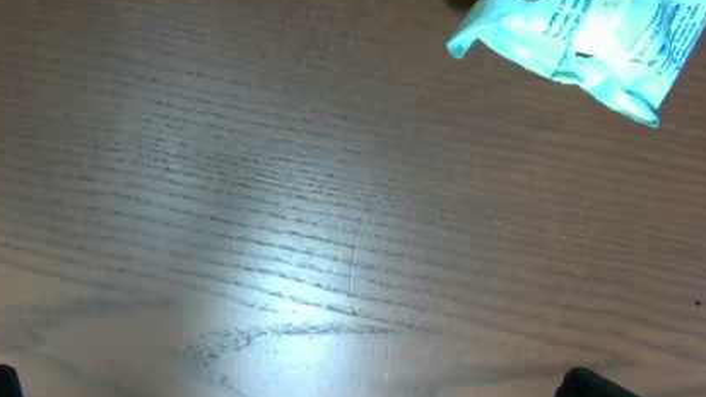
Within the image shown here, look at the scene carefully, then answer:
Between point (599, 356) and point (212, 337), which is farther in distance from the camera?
point (599, 356)

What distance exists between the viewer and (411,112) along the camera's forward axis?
223mm

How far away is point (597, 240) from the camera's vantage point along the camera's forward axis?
255 mm

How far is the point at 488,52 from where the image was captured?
21.5 centimetres

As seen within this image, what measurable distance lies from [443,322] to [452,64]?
121mm

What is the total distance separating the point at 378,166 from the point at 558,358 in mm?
137

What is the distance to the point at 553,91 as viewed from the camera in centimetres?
22.5

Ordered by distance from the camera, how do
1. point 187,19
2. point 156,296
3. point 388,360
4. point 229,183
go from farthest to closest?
point 388,360
point 156,296
point 229,183
point 187,19

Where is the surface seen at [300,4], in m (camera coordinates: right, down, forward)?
(-0.020, -0.070, 0.201)

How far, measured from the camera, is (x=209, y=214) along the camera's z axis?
234 millimetres

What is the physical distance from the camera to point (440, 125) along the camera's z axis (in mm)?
226

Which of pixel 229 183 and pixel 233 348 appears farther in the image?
pixel 233 348

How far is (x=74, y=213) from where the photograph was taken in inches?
8.96

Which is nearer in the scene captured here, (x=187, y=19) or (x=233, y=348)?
(x=187, y=19)

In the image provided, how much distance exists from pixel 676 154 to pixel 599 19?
9.0 centimetres

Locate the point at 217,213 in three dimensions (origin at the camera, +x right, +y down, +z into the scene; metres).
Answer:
(-0.058, 0.006, 0.234)

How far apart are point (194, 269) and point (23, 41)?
0.382 ft

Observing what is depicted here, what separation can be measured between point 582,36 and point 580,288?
0.13 meters

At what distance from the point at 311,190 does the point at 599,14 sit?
0.12 m

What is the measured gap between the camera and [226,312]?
0.840 feet

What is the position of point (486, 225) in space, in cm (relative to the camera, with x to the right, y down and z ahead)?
(5.6, 1.1, 24.8)

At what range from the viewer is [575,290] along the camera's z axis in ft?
0.87

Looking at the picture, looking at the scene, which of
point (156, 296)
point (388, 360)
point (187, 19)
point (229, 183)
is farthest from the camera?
point (388, 360)
